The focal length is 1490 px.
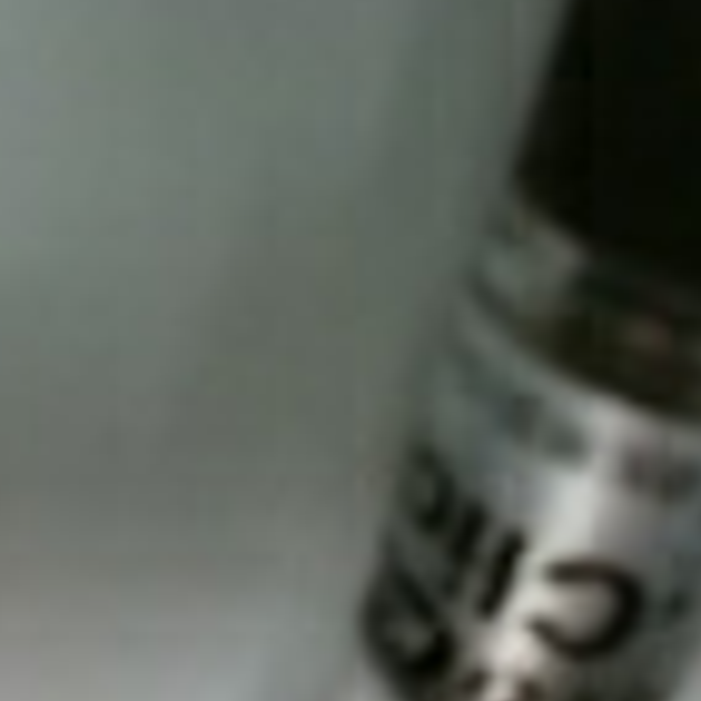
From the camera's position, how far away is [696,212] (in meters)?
0.042

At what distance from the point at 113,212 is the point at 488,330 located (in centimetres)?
1.5

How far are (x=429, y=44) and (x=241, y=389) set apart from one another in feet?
0.050

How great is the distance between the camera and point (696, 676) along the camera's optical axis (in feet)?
0.208

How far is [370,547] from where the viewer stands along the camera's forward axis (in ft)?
0.199

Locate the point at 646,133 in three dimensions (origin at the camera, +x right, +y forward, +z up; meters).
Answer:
(0.008, 0.042, 0.006)

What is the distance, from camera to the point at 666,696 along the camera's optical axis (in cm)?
5.1

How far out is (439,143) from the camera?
0.052 meters

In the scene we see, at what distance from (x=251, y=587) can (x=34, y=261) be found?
0.054 ft

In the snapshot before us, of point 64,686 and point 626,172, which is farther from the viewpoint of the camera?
point 64,686

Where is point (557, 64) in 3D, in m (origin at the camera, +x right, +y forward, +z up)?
(0.006, 0.044, 0.008)

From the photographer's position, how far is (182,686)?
2.53 inches

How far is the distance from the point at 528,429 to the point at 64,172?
0.062ft

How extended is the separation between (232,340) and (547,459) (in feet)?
0.049

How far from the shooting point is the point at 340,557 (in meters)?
0.061

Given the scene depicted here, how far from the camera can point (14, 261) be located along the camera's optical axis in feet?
0.180

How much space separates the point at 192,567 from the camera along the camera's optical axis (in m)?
0.061

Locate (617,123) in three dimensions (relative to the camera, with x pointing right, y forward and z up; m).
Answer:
(0.008, 0.043, 0.006)
